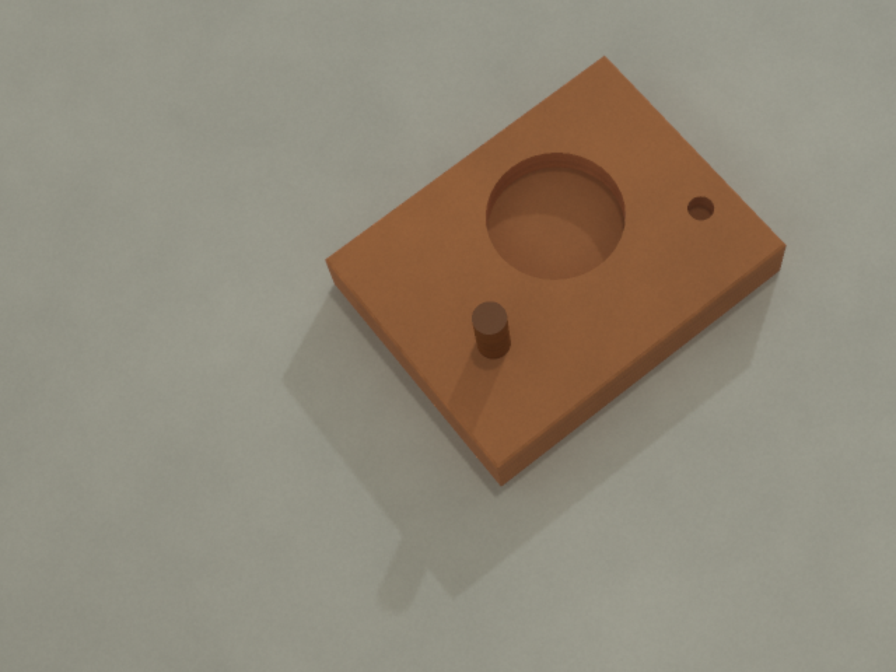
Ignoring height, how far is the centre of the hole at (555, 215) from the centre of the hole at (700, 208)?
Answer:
Around 3cm.
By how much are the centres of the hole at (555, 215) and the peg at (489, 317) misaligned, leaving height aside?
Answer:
Around 3cm.
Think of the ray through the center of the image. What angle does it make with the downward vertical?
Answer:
Around 21°.
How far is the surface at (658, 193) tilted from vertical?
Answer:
Around 90°.
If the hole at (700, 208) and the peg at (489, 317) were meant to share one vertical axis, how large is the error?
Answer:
Around 5cm.
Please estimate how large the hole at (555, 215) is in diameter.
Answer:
Around 3cm.
